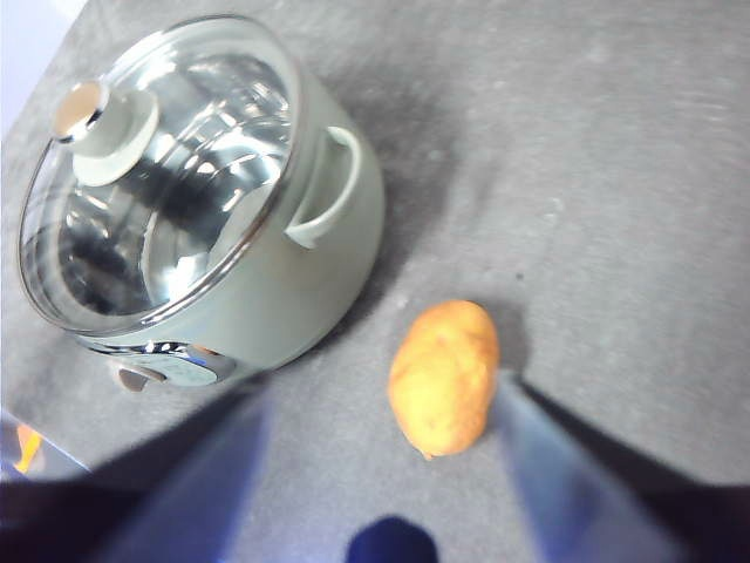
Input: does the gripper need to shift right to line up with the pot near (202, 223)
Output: No
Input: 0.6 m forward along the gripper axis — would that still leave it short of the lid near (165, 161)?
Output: No
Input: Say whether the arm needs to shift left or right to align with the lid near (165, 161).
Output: Left
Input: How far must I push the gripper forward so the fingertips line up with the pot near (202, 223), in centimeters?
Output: 33.8 cm
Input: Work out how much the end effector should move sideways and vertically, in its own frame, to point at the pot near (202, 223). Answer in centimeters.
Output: 16.0 cm to the left, then 5.0 cm down
